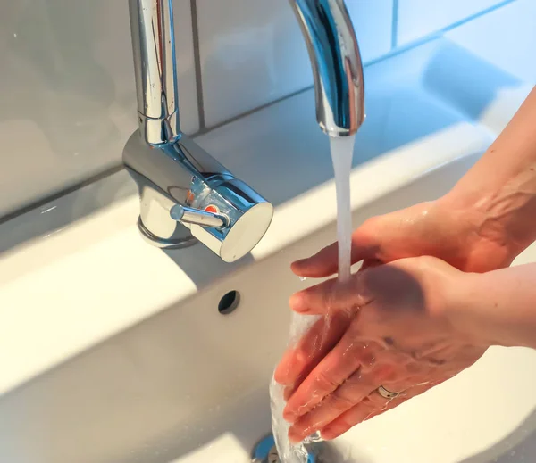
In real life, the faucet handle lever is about 4.6cm long.
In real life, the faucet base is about 4.6cm long.
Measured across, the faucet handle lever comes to 1.1cm.
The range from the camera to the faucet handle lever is 81.3cm.
